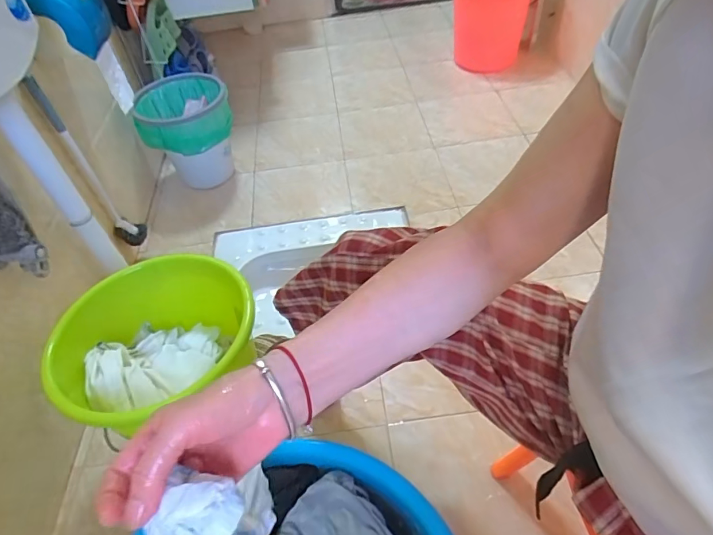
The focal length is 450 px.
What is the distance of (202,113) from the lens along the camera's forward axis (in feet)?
4.023

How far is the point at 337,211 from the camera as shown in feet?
4.314

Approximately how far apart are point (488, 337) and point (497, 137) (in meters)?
1.183

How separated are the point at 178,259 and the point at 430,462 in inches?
23.13

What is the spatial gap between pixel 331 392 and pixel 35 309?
0.768 meters

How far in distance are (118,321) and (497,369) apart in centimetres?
65.7

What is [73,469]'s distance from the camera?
0.850m

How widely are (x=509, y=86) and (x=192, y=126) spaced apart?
46.95 inches

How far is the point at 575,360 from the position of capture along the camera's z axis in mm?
407

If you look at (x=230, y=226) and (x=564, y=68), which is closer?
(x=230, y=226)

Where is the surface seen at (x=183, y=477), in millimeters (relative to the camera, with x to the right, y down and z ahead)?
(-110, 134, 284)

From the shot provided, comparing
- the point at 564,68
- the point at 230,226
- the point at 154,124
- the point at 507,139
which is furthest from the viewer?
the point at 564,68

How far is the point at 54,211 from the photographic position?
0.881 metres

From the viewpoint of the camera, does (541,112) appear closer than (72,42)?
No

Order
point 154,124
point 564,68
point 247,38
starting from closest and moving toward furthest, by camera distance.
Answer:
point 154,124 < point 564,68 < point 247,38

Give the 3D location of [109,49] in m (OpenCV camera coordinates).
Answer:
(-0.539, -0.476, 0.972)

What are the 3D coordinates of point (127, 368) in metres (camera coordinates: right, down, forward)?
(-0.379, 0.167, 0.737)

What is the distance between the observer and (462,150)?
1483 mm

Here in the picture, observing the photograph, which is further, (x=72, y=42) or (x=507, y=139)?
(x=507, y=139)

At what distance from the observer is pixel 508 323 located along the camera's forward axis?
0.508m

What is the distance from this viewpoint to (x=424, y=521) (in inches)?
24.30

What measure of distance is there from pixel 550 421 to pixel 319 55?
6.244 feet

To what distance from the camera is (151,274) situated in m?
0.792
